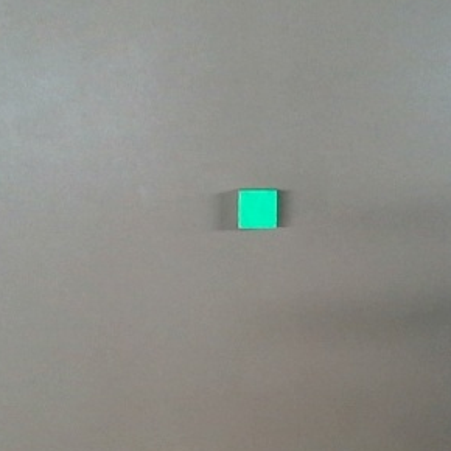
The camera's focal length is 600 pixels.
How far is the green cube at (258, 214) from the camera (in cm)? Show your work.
True size ≈ 3.5 cm
Endpoints: (258, 190), (258, 229)
Size in pixels = 229 − 190 = 39 px
Depth = focal length × true size / size in pixels = 600 × 3.5 / 39 = 53.8 cm
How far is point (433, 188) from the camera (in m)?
0.567
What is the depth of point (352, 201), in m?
0.570
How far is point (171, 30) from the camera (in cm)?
53.7
